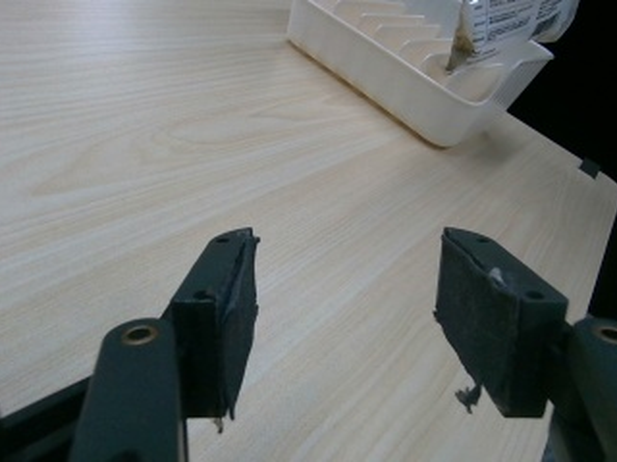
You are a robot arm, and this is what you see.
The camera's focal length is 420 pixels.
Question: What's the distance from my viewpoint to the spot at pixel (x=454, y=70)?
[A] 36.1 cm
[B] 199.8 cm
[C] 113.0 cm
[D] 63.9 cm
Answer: A

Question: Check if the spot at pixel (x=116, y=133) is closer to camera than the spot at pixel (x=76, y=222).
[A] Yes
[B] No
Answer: B

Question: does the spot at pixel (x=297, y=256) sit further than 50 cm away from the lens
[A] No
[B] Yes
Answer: A

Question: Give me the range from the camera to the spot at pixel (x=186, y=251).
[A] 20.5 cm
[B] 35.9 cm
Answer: A

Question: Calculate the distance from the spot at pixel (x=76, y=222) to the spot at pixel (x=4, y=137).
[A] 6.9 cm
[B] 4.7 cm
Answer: A

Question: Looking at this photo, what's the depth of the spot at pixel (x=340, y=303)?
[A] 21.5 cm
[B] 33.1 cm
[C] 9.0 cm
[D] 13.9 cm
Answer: A

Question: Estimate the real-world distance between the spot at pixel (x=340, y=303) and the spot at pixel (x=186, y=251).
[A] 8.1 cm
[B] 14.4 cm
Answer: A

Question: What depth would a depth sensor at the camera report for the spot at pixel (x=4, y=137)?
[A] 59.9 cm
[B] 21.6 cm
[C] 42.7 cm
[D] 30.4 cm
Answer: B

